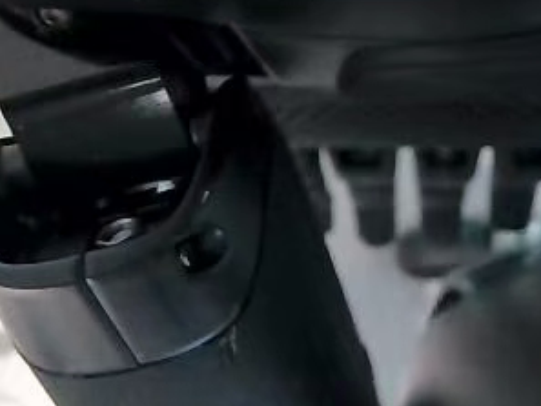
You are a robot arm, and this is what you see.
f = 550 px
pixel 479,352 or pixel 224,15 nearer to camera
Pixel 224,15

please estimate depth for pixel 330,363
0.065 metres

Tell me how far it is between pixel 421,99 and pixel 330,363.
0.033 metres

